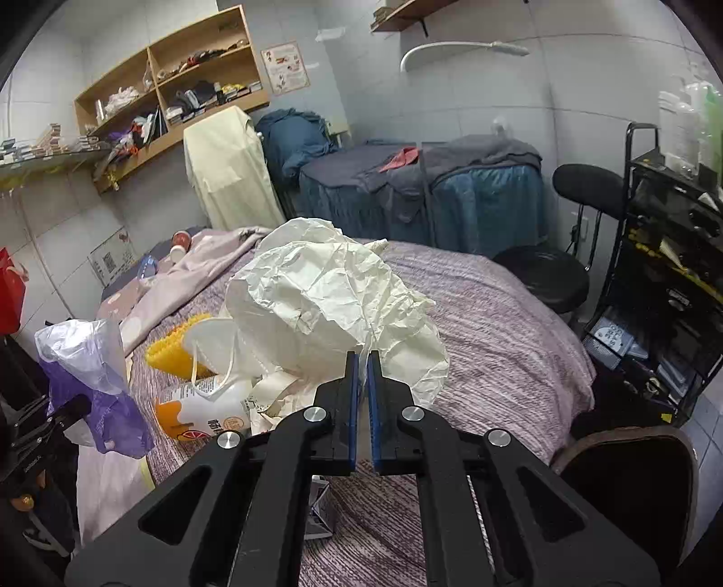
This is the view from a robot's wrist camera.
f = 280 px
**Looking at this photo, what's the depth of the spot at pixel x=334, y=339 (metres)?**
Around 0.123 m

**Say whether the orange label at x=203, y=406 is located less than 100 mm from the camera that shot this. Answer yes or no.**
No

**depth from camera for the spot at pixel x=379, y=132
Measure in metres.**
Around 2.063 m

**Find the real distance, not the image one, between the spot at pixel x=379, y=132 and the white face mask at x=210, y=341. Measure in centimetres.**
Around 231.1 cm

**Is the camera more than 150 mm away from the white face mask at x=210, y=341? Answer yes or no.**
Yes

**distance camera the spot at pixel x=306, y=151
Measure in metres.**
Around 2.078 m

